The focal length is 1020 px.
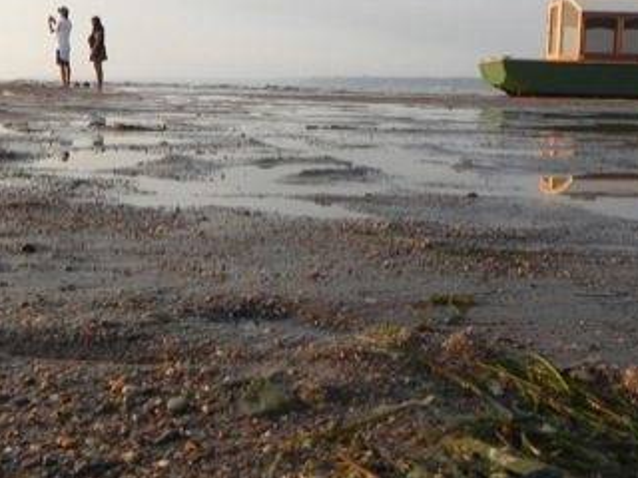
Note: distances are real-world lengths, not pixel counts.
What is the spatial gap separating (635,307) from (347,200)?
3.26 m

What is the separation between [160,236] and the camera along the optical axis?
5415 mm

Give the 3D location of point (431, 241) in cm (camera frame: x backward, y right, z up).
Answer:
(-536, 59, -1)

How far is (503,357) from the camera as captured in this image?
3022 mm

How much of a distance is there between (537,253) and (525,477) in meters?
3.18

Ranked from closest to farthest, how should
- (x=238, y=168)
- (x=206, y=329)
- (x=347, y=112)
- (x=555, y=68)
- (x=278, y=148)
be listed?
(x=206, y=329)
(x=238, y=168)
(x=278, y=148)
(x=347, y=112)
(x=555, y=68)

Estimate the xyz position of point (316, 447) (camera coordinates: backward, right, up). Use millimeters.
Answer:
(-2379, -8, -484)

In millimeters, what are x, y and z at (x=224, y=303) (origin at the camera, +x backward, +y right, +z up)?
(-3903, -365, -249)

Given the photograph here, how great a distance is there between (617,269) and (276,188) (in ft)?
11.1

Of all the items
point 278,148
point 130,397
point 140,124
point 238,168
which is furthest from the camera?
point 140,124

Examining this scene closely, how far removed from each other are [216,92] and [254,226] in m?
34.8

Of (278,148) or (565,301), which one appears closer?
(565,301)

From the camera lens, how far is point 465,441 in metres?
2.33

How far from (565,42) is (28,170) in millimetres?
22129

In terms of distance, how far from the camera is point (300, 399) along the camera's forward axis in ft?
8.80

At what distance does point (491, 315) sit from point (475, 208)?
9.83 ft

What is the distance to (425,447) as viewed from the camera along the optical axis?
2.35 meters

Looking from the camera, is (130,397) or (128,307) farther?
(128,307)

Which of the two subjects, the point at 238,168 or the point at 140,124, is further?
the point at 140,124

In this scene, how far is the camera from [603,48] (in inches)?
1079

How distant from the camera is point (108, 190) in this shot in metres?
7.30

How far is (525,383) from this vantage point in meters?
2.75

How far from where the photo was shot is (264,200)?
276 inches
